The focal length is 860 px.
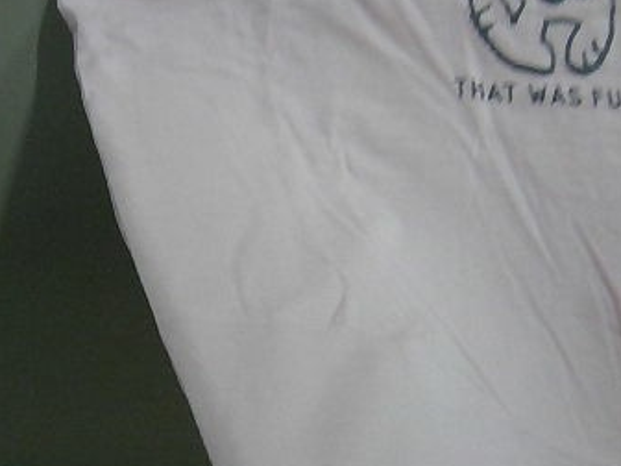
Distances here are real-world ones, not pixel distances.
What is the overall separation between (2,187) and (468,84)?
0.730 feet

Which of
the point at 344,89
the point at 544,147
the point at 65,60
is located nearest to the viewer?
the point at 65,60

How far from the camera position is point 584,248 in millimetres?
427

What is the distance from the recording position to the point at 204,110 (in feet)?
1.243

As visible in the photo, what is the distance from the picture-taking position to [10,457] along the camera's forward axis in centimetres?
35.6

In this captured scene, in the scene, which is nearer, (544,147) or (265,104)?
(265,104)

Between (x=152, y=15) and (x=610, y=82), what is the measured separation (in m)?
0.226

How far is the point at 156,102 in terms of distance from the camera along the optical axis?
370mm

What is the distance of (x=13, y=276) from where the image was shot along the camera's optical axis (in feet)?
1.194

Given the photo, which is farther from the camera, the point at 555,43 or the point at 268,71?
the point at 555,43

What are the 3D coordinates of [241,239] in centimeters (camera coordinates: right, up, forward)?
(-2.9, -0.3, 35.7)

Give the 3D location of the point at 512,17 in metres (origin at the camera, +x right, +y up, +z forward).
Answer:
(0.096, 0.103, 0.428)

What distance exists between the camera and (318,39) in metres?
0.404

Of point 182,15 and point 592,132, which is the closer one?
point 182,15

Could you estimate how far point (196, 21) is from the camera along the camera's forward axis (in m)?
0.387

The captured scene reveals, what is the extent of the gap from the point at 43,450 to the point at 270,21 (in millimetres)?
216

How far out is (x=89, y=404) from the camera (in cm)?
36.5

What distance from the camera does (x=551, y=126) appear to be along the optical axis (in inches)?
17.18

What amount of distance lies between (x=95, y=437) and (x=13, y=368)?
4.6cm

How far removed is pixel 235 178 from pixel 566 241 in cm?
16.6

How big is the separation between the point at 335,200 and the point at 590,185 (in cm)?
13.5

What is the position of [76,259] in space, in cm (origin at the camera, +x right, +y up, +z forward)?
(-10.2, -1.2, 36.9)

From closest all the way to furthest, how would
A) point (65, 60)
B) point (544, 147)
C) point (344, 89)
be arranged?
point (65, 60)
point (344, 89)
point (544, 147)
